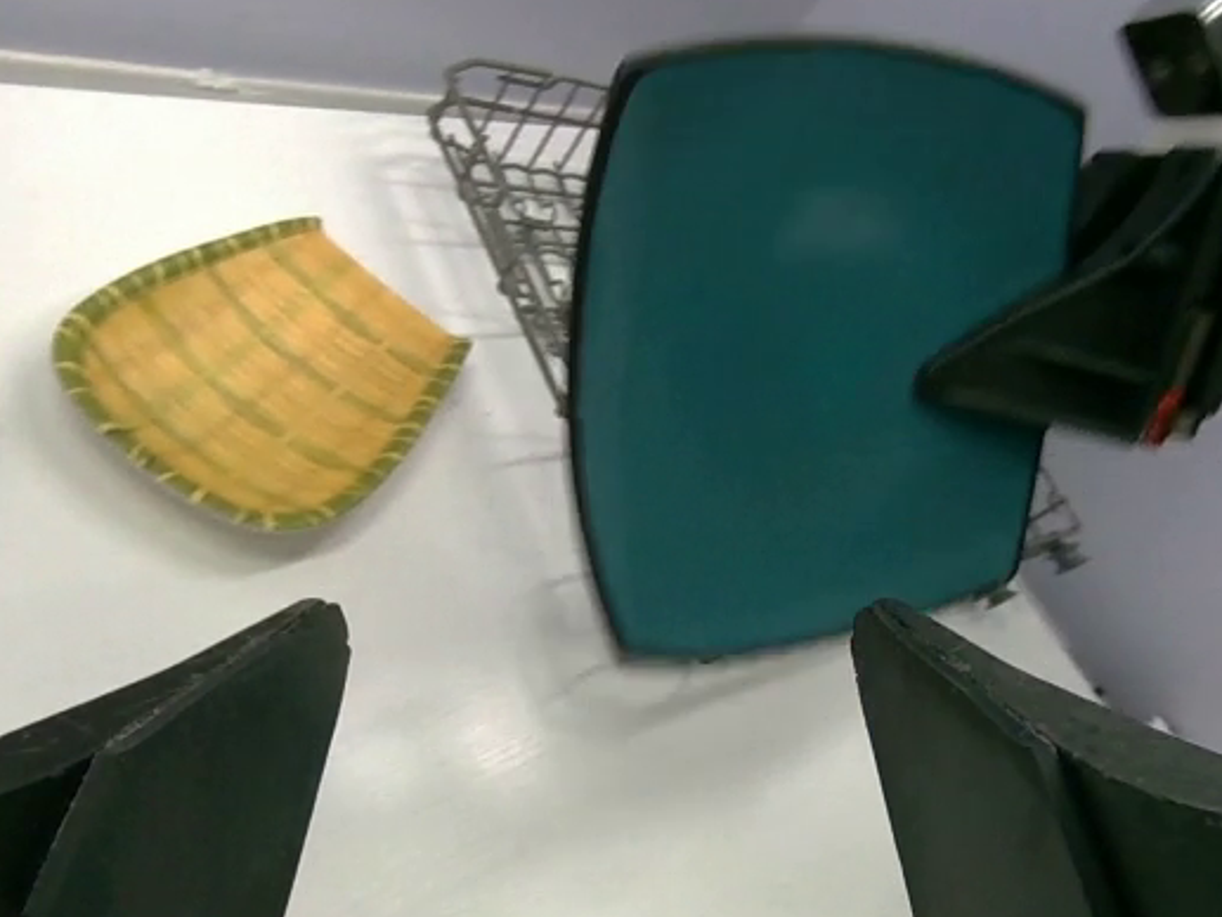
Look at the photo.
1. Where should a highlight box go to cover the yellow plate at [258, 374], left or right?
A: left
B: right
A: left
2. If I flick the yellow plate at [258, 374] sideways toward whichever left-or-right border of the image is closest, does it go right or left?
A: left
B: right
A: left
